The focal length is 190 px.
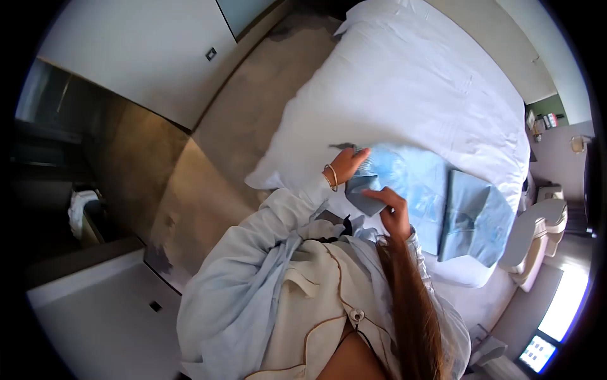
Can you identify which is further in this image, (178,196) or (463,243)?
(178,196)

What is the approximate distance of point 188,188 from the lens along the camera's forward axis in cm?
136.5

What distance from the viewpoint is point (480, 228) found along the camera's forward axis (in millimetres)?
761

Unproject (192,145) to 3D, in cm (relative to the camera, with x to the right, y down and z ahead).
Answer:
(-91.5, -33.1, 136.9)

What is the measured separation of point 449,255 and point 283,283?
1003 mm

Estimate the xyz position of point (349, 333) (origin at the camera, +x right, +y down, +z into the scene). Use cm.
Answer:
(5.2, 16.8, 16.9)

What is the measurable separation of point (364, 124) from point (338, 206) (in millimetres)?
400

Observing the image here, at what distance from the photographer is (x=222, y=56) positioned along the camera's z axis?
109.6 centimetres

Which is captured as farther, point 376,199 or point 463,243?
point 463,243

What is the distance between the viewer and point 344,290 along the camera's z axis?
238 mm

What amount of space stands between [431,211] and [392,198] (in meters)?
0.58

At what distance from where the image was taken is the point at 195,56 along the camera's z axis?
926 mm

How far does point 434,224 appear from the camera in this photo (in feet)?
2.47

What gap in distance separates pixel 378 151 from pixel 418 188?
36.0 cm

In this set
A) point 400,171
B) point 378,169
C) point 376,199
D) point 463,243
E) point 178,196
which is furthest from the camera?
point 178,196

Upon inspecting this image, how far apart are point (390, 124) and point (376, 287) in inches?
30.59

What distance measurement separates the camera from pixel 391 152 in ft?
1.54

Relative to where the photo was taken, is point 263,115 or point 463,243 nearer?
point 463,243

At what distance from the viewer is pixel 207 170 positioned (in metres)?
1.35

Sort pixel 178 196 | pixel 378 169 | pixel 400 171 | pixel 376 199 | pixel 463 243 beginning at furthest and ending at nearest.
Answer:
pixel 178 196, pixel 463 243, pixel 400 171, pixel 378 169, pixel 376 199

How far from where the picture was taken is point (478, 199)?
75.9cm

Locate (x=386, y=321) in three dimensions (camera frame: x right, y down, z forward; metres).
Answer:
(0.098, 0.161, 0.174)

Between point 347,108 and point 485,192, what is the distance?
95.0cm
